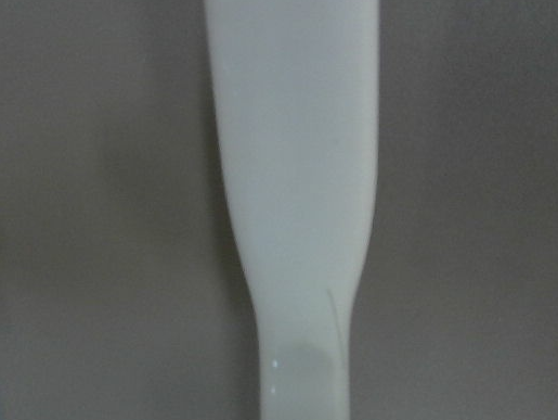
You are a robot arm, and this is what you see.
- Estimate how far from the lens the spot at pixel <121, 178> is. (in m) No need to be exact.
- The spot at pixel <121, 178> sits about 0.24 meters away.
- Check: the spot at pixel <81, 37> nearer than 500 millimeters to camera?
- yes
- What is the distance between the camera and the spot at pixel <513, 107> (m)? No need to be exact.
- Close to 0.21 meters.
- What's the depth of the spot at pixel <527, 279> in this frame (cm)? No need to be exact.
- The camera is 22 centimeters from the spot at pixel <527, 279>.
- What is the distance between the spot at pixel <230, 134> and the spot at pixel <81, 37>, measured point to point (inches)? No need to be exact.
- About 5 inches apart.
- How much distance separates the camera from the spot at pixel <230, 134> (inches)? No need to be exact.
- 5 inches from the camera.
